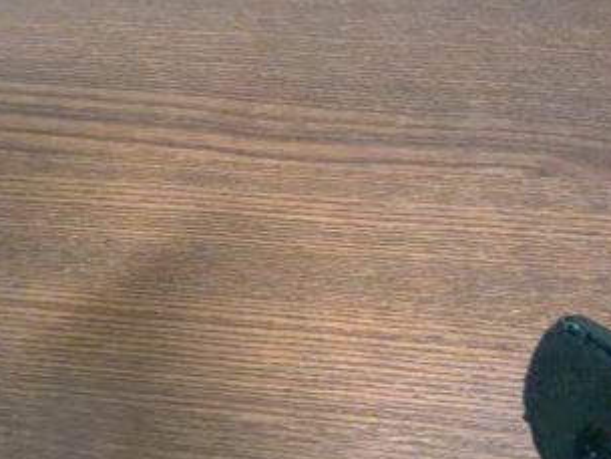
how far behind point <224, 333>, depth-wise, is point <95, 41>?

approx. 3.5 inches

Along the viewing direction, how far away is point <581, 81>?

approx. 12.9 inches

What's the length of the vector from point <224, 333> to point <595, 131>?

approx. 7.5 inches

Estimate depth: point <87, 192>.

approx. 10.5 inches

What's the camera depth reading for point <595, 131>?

approx. 12.1 inches

